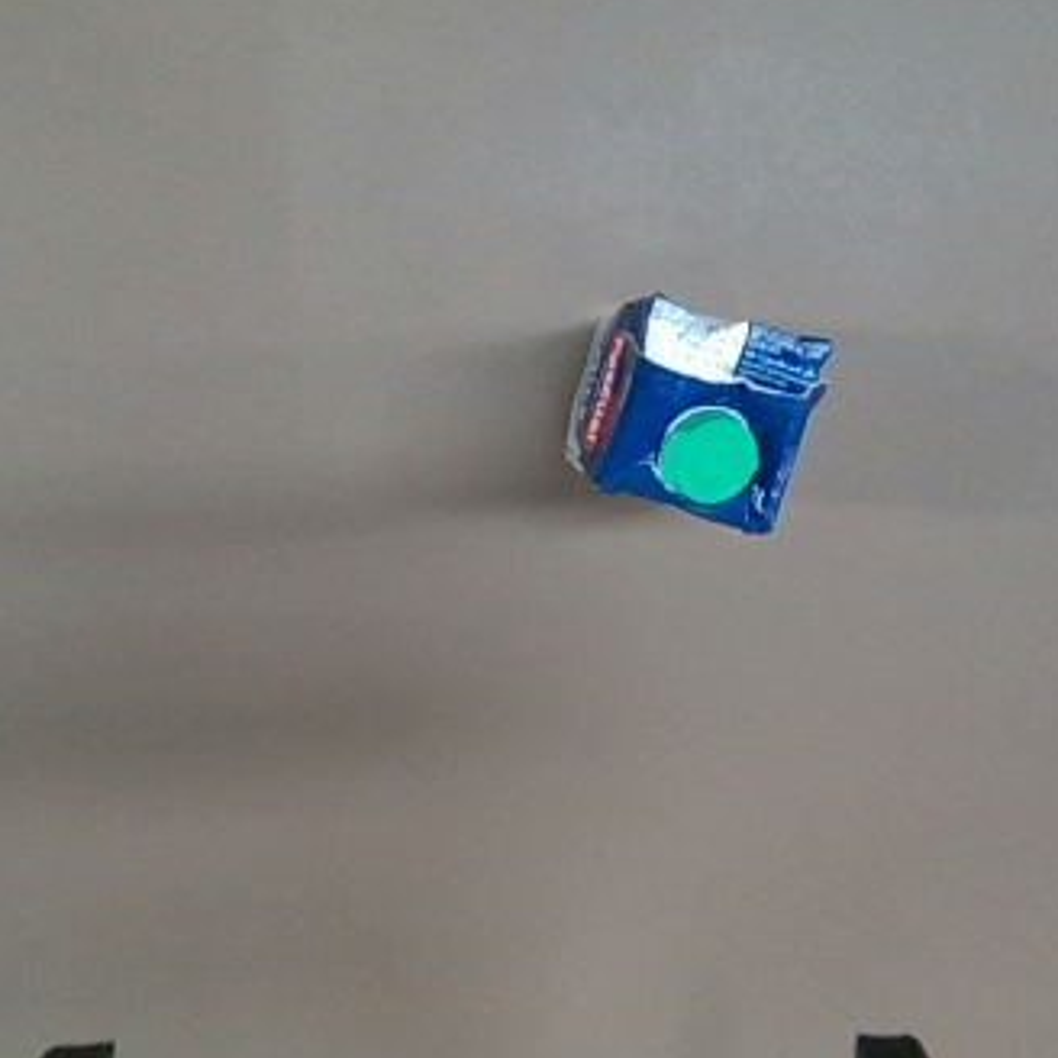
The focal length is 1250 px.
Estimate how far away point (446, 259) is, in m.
0.598
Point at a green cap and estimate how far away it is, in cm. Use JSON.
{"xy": [708, 462], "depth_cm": 42.5}
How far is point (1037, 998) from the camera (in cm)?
70.5
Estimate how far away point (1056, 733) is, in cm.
66.7
